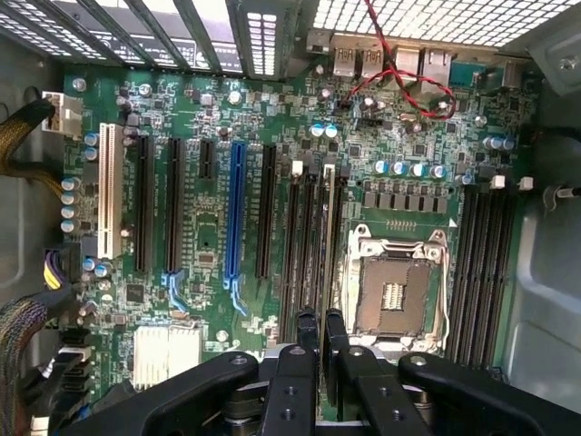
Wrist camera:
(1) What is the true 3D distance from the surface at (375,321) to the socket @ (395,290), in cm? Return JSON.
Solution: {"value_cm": 2.7}
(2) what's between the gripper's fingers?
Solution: a thin upright stick, likely a memory module
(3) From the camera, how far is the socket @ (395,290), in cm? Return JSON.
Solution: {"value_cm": 25.8}
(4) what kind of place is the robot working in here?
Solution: it's working inside an open metal computer case with a green circuit board at the bottom.
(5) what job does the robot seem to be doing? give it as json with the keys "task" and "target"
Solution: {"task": "inserting or removing a memory module", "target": "slot on the motherboard"}
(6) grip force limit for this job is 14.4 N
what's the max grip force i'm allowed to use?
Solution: the grip force limit is 14.4 N.
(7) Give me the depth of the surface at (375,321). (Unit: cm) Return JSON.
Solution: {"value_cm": 25.9}
